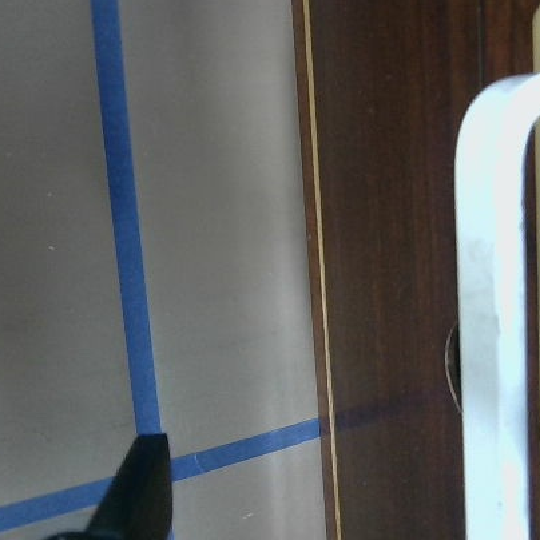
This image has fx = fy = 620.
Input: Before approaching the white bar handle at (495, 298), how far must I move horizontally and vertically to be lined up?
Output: right by 26 mm, up by 45 mm
